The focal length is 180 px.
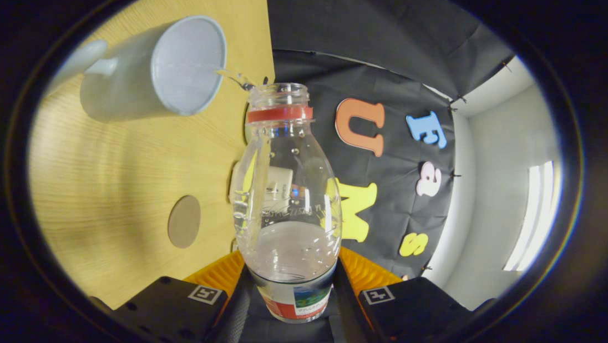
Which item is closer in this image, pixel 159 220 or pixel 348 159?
pixel 159 220

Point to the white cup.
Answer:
(155,69)

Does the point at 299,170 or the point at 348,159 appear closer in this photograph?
the point at 299,170

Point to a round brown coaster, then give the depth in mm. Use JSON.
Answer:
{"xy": [185, 221], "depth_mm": 250}

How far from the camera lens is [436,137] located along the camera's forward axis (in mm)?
1092

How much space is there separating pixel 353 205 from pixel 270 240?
865 mm

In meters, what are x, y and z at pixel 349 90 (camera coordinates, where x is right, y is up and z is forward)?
(0.264, 0.530, 0.923)

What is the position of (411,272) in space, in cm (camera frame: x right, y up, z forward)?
(85.8, -87.6, 101.3)

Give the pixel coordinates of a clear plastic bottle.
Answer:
(288, 192)

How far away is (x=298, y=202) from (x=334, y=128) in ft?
2.830

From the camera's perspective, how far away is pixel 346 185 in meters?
0.885

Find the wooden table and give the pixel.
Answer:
[116,175]

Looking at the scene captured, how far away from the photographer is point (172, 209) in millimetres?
221

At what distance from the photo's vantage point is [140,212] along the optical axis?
15.0 cm

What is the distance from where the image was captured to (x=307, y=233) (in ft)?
0.279

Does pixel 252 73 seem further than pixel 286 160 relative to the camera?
Yes

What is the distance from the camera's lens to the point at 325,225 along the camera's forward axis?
89 millimetres

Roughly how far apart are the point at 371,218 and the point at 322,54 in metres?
1.126

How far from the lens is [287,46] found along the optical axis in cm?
79.7

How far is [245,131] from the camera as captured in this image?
54.6cm

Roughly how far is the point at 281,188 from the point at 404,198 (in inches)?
43.81
